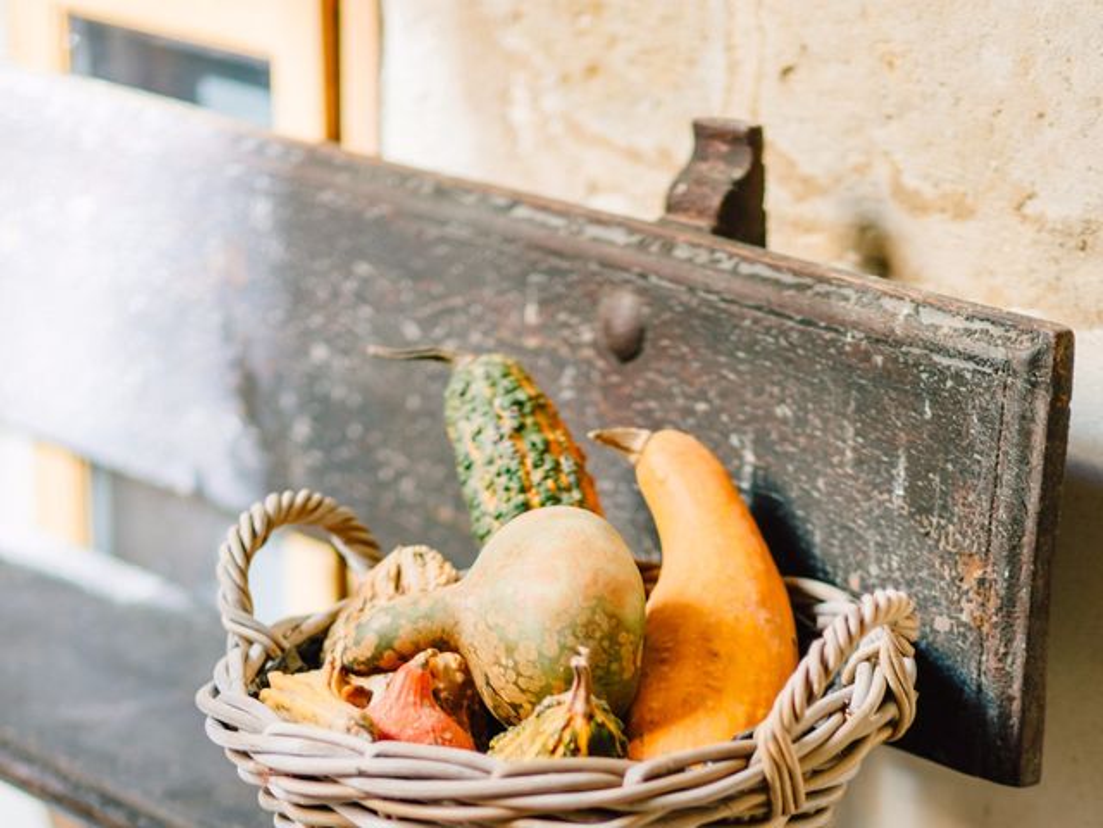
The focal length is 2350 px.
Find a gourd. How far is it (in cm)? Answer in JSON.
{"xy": [702, 601], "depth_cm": 116.9}
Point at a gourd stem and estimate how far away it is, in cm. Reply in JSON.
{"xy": [417, 354], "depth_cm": 130.7}
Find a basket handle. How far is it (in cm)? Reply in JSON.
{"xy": [824, 673], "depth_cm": 108.6}
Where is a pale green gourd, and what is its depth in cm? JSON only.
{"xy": [526, 616], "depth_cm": 109.8}
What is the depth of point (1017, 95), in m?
1.28
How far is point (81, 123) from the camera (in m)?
1.61
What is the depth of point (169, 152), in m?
1.57
